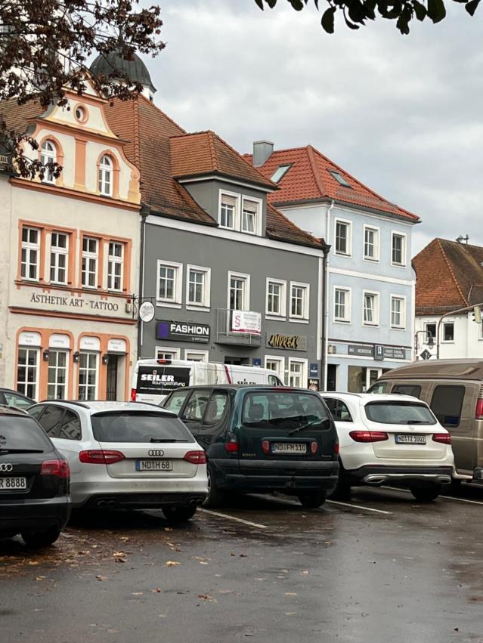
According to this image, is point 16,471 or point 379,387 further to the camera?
point 379,387

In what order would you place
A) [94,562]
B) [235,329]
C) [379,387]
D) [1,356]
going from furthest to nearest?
[235,329]
[1,356]
[379,387]
[94,562]

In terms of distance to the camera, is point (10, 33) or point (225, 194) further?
point (225, 194)

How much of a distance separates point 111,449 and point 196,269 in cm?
3198

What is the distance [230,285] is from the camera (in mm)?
47275

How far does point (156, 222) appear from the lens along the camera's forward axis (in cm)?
4377

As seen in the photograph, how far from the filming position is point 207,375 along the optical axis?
111 feet

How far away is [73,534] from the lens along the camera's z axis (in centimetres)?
1322

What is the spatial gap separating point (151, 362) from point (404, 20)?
86.2 ft

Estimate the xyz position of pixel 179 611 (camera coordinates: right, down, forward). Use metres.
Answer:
(-0.45, 2.12, 8.71)

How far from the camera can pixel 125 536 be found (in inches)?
522

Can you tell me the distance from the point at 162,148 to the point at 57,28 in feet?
112

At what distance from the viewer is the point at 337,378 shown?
52.7 meters

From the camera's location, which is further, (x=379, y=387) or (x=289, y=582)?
(x=379, y=387)

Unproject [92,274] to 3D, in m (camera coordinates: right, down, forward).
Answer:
(-5.20, -1.64, 41.53)

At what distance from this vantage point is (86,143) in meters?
41.7

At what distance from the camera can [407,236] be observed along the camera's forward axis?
191 ft

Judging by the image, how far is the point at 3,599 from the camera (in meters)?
9.03

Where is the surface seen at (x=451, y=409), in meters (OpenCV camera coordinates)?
(3.57, 1.50, 20.24)

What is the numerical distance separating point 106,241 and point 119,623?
1349 inches

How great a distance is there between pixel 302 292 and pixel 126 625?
142 feet

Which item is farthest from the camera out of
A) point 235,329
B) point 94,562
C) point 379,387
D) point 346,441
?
point 235,329

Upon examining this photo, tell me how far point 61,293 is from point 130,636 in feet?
108
